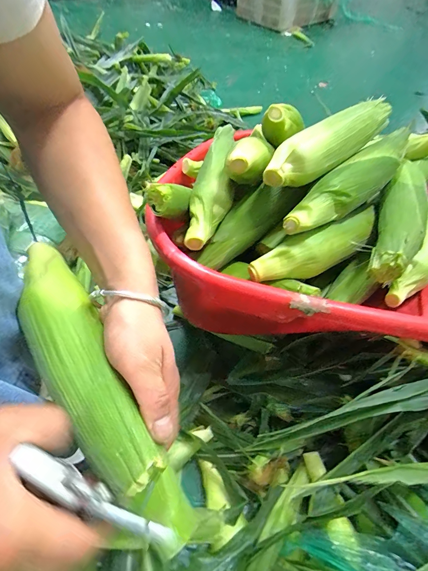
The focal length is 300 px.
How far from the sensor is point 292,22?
5.836 ft

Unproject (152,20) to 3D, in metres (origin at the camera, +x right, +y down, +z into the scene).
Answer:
(-0.391, -1.677, 1.929)

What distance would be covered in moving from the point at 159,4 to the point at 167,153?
6.194ft

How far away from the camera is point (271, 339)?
526 millimetres

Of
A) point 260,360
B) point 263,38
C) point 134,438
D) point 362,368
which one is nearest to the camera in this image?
point 134,438

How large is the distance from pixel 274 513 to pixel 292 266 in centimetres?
29.9

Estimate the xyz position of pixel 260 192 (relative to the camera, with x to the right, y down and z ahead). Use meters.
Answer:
(0.057, -0.114, 0.373)

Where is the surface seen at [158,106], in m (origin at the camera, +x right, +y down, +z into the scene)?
(-0.169, -0.546, 0.930)

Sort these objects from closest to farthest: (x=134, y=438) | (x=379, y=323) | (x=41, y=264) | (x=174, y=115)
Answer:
(x=134, y=438) < (x=41, y=264) < (x=379, y=323) < (x=174, y=115)

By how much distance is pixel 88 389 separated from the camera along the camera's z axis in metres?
0.20

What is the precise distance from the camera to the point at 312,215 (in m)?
0.33

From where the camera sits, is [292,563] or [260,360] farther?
[260,360]

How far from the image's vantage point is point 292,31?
176.6 centimetres

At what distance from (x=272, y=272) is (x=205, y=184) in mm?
153

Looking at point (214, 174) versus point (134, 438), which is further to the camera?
point (214, 174)

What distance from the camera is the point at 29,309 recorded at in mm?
234

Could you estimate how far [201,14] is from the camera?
6.494 ft

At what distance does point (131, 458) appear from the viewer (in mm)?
189

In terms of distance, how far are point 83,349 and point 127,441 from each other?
70mm

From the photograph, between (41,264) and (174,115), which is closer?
(41,264)

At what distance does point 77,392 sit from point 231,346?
14.62 inches

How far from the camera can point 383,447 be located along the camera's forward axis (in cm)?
34.8

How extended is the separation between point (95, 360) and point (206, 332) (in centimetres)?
36.3
